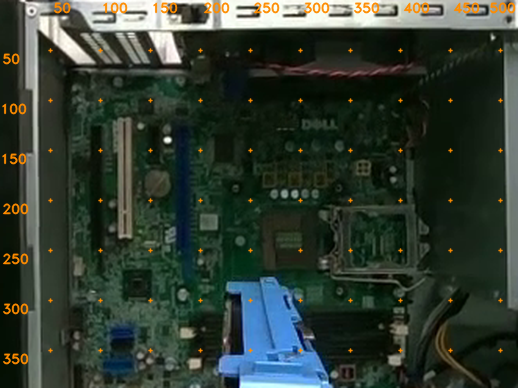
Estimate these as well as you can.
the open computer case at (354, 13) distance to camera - 294 millimeters.
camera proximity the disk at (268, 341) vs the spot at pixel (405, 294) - The disk at (268, 341).
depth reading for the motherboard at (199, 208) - 446 millimeters.
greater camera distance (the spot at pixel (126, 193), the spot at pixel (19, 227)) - The spot at pixel (126, 193).
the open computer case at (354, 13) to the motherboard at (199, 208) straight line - 200 millimeters.
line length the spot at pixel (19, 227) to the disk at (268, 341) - 163 millimeters.
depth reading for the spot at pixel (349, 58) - 308 millimeters.
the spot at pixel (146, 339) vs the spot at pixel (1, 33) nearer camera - The spot at pixel (1, 33).
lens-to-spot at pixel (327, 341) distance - 446 millimeters.
